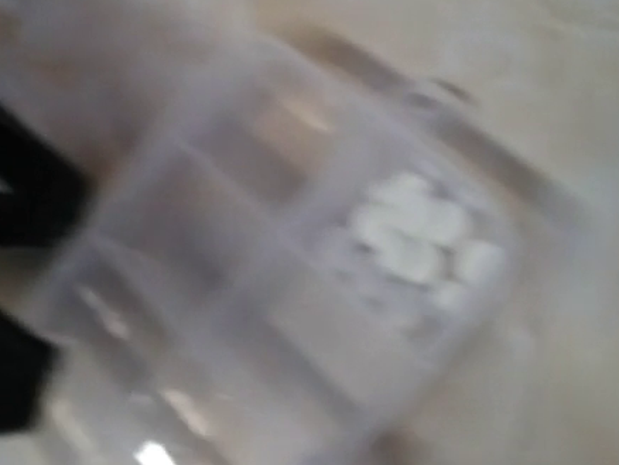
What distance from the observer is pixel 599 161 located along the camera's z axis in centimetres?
12.3

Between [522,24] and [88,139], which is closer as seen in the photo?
[522,24]

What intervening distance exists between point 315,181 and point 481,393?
51mm

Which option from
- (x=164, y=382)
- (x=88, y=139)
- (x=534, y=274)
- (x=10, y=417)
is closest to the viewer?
(x=10, y=417)

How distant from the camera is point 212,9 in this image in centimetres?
16.3

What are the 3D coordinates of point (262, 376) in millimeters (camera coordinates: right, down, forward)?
(-9, 27, 136)

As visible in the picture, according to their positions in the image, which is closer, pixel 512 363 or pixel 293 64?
pixel 512 363

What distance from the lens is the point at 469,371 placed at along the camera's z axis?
0.122m

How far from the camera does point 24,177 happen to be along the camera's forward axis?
152 mm

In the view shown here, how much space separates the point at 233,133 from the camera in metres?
0.152

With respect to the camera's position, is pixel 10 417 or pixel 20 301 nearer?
pixel 10 417

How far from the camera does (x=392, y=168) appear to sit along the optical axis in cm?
13.7

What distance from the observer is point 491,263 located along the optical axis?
125mm

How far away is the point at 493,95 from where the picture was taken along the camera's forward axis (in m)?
0.133

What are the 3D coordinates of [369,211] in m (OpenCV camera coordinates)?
(0.011, -0.004, 0.136)

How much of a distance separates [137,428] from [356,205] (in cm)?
6.4

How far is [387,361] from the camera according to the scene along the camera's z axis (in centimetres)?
12.8

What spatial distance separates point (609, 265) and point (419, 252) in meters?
0.033

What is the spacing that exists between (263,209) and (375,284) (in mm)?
28

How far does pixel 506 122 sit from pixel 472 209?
1.8 cm

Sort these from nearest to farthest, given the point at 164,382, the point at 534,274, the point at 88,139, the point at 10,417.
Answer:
the point at 10,417 → the point at 534,274 → the point at 164,382 → the point at 88,139

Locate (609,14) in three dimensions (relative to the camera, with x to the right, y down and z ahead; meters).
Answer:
(0.057, -0.041, 0.128)

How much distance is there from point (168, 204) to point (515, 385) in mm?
80
